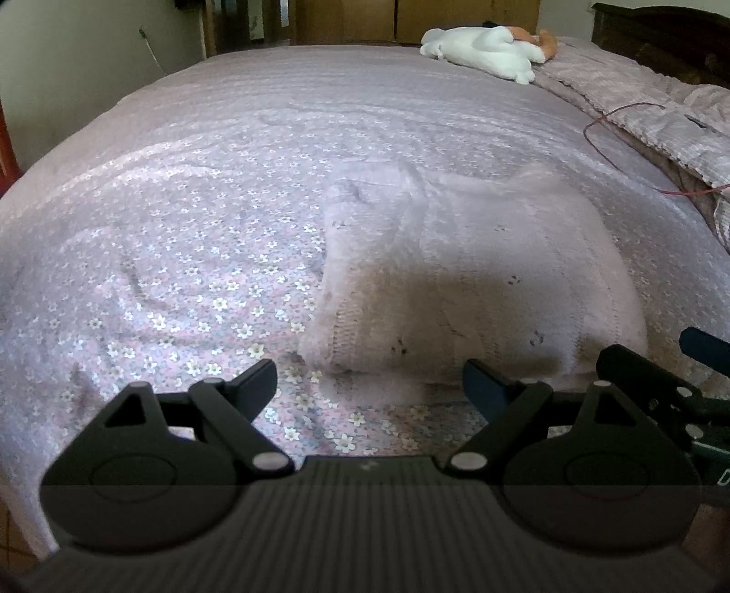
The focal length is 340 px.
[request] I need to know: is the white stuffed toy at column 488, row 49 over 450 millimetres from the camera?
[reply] yes
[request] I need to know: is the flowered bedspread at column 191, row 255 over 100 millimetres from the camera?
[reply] yes
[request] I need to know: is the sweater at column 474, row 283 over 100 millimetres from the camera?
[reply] yes
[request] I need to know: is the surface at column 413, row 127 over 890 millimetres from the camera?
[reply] no
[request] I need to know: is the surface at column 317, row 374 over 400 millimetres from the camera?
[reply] no
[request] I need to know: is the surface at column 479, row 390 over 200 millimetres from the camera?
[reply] no
